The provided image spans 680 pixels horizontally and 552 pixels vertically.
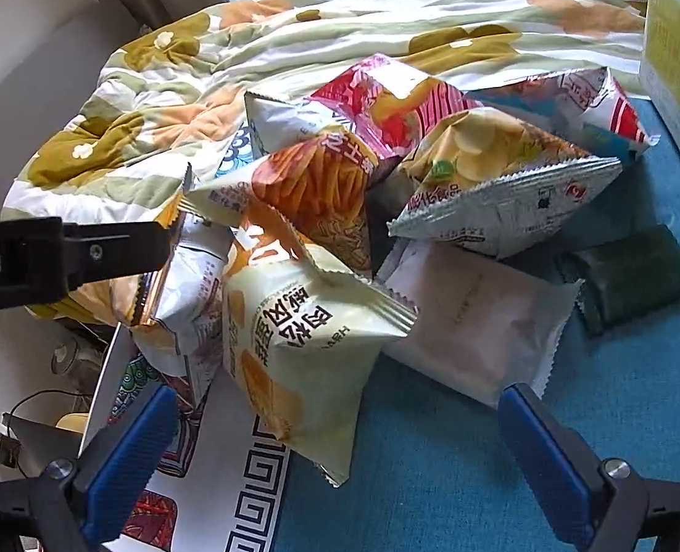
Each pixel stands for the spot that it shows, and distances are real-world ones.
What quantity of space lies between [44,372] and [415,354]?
3.902 feet

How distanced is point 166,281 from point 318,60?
814mm

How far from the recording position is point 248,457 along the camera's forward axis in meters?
0.182

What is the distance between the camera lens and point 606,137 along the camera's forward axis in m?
0.159

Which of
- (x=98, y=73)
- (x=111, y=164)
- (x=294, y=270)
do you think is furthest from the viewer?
(x=98, y=73)

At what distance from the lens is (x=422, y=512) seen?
0.481 ft

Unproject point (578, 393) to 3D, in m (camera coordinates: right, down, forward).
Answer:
(0.118, 0.058, 0.153)

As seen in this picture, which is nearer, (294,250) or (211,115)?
(294,250)

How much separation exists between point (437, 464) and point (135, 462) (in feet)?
0.441

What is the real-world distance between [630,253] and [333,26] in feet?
2.878

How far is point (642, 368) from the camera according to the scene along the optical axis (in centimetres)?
14.5

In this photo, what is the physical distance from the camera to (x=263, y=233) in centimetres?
14.7

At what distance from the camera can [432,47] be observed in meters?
0.686

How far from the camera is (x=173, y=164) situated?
0.711m

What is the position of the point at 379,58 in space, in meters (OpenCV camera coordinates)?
(0.028, -0.153, 0.232)

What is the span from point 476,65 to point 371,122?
1.734 ft

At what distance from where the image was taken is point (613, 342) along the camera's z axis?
0.159m

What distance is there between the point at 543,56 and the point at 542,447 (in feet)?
2.505

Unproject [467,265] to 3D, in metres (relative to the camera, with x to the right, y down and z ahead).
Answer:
(0.061, -0.005, 0.173)

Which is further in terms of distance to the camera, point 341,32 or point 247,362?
point 341,32

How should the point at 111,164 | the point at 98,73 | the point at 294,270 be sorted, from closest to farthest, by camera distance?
the point at 294,270
the point at 111,164
the point at 98,73

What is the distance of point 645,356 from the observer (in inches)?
5.81

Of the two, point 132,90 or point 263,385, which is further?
point 132,90
